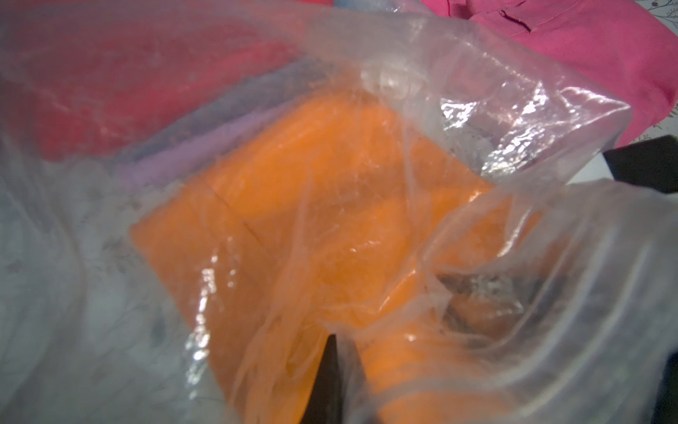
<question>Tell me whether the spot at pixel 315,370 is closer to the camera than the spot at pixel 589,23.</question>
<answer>yes</answer>
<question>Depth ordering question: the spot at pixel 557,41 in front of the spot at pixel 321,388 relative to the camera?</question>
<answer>no</answer>
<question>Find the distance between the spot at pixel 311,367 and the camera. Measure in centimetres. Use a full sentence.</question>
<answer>The spot at pixel 311,367 is at a depth of 16.5 centimeters.</answer>
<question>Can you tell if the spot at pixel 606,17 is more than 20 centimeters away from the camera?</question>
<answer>yes</answer>
